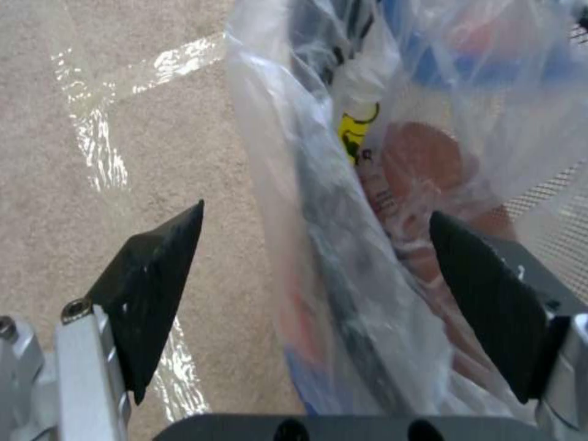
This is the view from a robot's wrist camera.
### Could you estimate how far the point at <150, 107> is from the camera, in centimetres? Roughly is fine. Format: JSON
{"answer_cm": 41}

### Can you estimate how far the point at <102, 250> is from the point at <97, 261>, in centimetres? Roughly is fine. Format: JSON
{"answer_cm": 1}

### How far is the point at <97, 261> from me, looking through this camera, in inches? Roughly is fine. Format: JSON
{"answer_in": 13}

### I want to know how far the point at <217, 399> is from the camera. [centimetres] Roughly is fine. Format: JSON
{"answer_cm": 32}

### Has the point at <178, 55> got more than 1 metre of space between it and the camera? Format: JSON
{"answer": false}

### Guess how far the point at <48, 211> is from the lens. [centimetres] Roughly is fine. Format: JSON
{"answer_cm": 35}

